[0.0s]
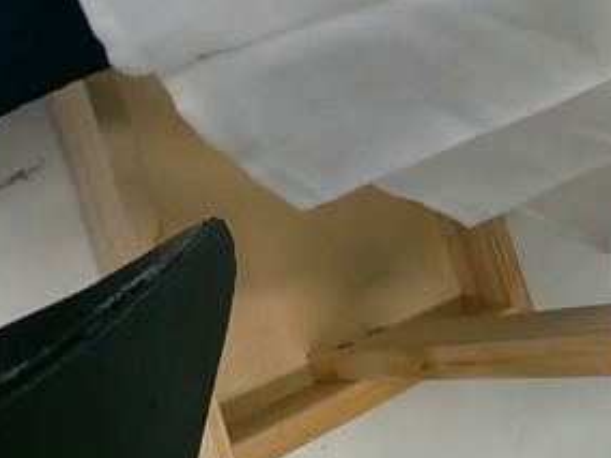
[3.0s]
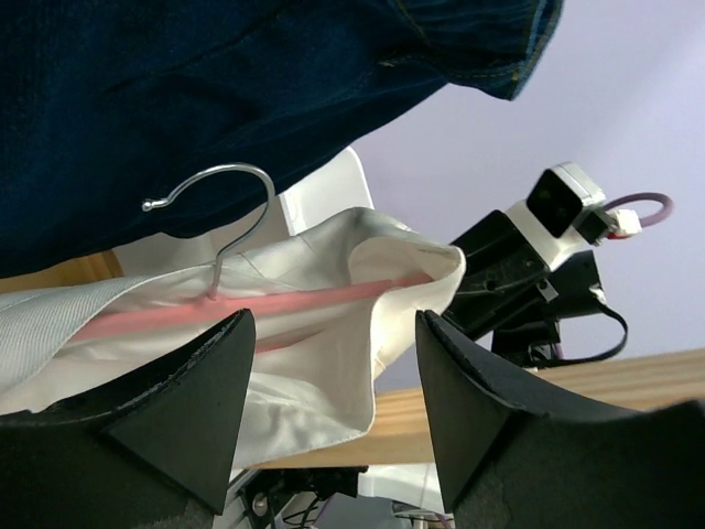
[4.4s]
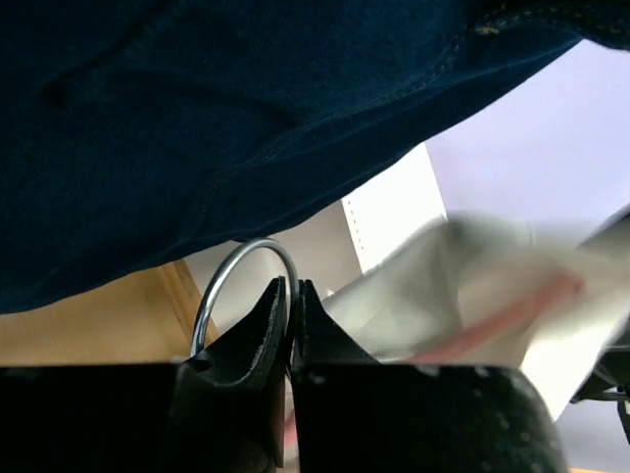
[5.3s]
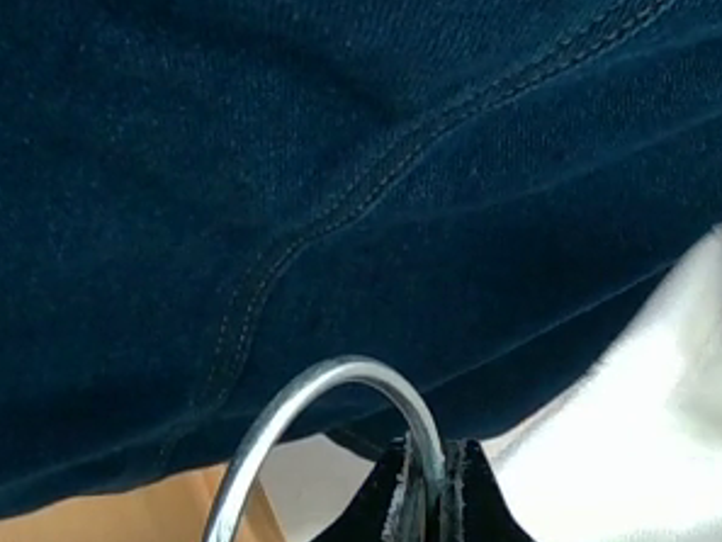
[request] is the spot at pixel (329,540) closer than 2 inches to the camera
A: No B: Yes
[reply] A
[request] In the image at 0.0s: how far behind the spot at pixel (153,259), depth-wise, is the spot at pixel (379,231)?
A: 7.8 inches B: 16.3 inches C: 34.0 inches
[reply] B
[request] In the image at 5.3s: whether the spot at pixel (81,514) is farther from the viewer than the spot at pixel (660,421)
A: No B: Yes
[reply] B
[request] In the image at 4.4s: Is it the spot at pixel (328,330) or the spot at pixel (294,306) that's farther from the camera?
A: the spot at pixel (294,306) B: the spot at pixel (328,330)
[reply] A
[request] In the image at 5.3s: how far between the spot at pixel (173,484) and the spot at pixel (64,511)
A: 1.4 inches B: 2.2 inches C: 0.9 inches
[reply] B
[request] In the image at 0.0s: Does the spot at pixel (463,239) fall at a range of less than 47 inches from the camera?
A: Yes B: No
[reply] A
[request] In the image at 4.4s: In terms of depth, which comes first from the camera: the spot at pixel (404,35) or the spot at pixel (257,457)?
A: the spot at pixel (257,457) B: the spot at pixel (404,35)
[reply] A
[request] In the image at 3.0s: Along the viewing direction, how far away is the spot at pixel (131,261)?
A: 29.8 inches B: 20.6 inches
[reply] B
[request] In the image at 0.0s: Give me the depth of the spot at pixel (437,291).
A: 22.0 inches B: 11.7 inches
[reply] A
